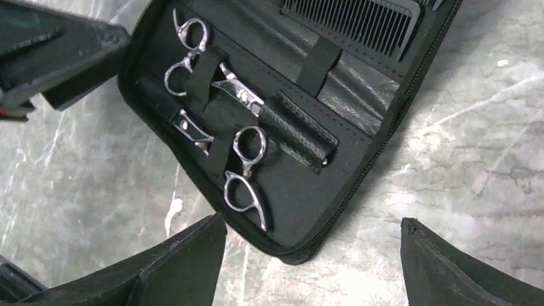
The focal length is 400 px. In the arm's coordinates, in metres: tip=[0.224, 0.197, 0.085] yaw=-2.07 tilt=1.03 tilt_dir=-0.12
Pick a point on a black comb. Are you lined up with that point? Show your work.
Black comb: at (351, 5)
Going straight down, the gripper lands at: (389, 216)
Error right in the image ≈ -0.011 m
Error up in the image ≈ 0.110 m
Image right, in the arm's axes = (cos(yaw), sin(yaw)) = (cos(-2.07), sin(-2.07)) = (-0.479, -0.878)
Image up, in the arm's axes = (-sin(yaw), cos(yaw)) = (0.878, -0.479)
Move = error right × image right + error up × image up = -0.011 × (-0.479, -0.878) + 0.110 × (0.878, -0.479) = (0.102, -0.043) m
New position = tip + move = (0.224, 0.197) + (0.102, -0.043) = (0.326, 0.154) m
Length of the move = √(0.102² + (-0.043)²) = 0.111 m
Lined up (within 0.02 m)? 0.111 ≥ 0.02, so no
